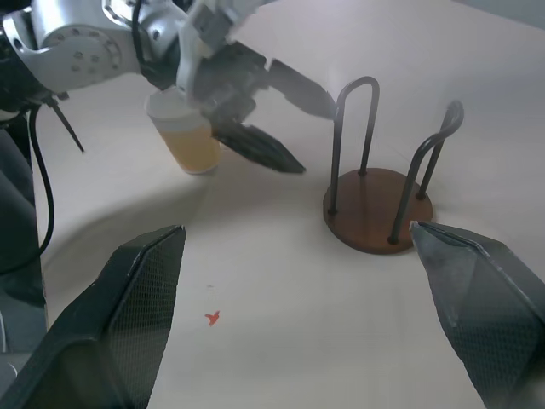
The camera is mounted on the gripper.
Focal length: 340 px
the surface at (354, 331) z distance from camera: 0.261 meters
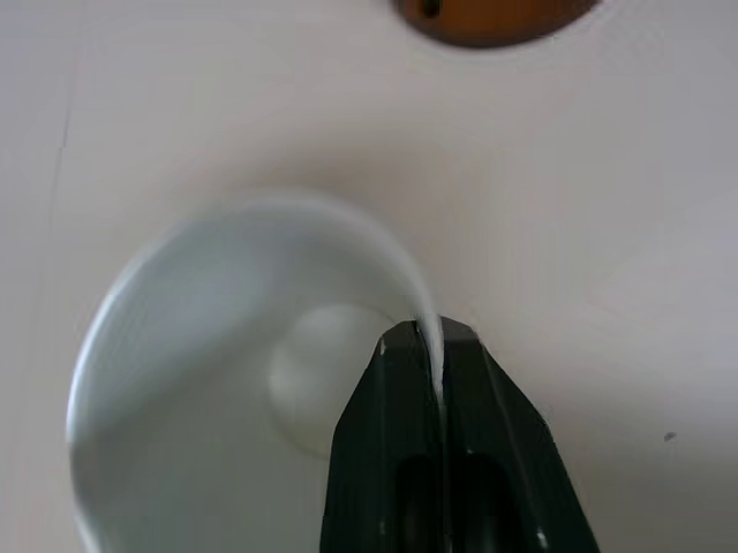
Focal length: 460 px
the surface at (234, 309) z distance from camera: 0.113 meters
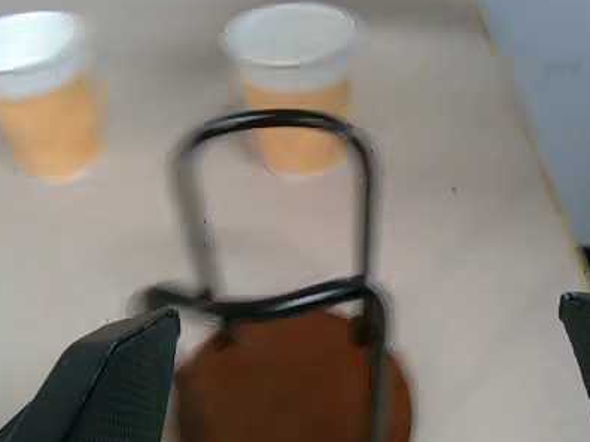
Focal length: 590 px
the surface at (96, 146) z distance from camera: 0.383 meters
